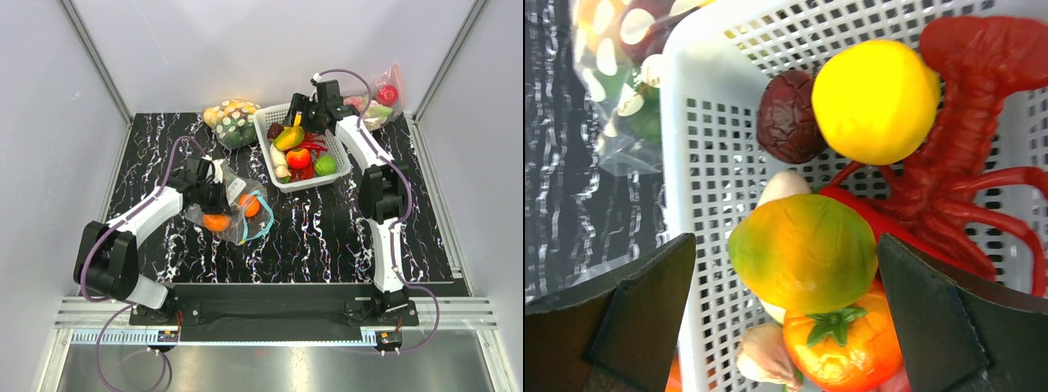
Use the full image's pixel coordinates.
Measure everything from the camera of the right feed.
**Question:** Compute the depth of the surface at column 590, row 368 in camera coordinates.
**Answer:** 7.1cm, roughly.

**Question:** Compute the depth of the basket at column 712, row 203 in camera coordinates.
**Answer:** 25.3cm, roughly.

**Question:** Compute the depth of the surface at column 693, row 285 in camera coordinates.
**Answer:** 23.8cm, roughly.

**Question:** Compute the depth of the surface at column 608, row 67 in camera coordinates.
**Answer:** 25.7cm, roughly.

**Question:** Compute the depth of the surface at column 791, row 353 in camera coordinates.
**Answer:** 20.5cm, roughly.

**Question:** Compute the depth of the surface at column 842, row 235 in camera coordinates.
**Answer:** 15.4cm, roughly.

